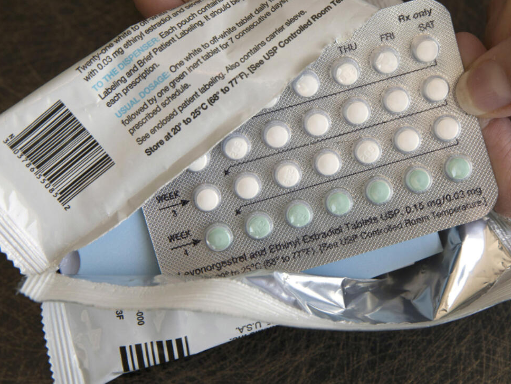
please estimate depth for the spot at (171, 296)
0.135 meters
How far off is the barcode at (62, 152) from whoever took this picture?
0.141 meters
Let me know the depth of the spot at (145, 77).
0.144 meters
